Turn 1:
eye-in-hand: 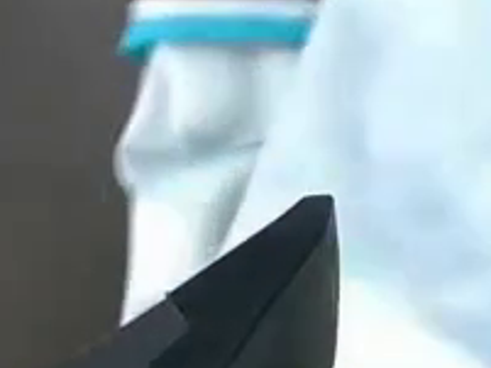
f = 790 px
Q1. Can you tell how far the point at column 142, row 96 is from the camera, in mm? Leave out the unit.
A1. 216

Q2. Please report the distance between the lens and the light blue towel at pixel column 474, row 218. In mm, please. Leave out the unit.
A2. 186

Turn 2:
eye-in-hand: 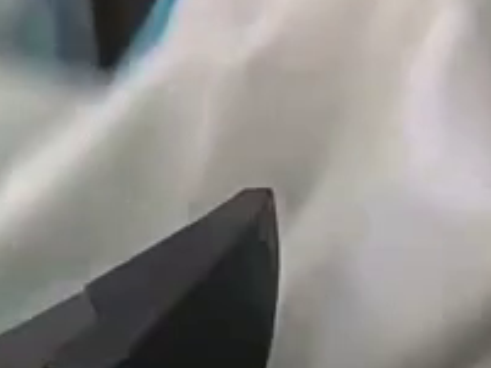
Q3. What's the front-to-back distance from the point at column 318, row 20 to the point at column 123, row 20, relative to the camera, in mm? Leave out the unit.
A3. 99

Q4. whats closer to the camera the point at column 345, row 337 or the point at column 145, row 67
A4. point at column 345, row 337

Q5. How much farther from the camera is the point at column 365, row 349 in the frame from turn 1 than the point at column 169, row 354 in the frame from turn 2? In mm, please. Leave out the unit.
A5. 112

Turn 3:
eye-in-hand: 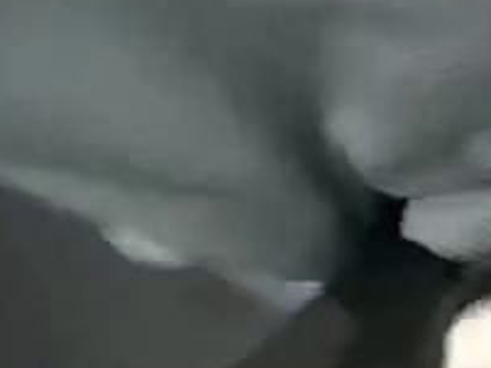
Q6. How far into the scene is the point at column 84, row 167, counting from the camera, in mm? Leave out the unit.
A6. 99

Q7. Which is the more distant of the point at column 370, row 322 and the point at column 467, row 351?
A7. point at column 467, row 351

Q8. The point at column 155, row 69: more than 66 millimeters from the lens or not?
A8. Yep

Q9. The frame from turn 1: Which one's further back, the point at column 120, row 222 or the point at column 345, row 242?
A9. point at column 120, row 222

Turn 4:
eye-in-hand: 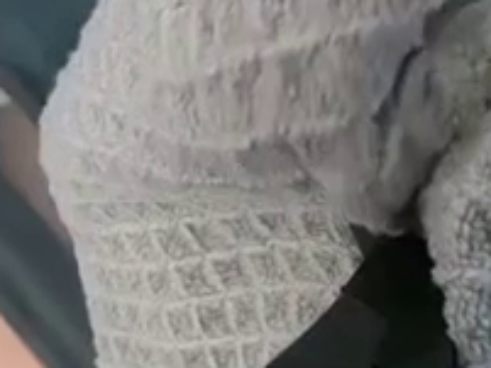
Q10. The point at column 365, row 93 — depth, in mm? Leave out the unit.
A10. 84

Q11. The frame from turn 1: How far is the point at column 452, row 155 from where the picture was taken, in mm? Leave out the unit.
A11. 185

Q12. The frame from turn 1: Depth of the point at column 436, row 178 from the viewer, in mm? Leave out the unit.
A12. 186

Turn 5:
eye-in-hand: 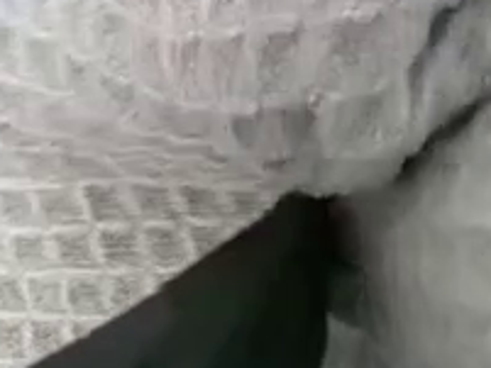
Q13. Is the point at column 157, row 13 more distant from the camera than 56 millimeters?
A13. Yep

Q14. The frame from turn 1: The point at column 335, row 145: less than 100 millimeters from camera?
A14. Nope

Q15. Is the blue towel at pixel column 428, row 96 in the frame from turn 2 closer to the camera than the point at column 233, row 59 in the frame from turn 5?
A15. Nope

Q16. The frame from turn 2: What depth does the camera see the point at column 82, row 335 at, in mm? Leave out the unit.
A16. 71

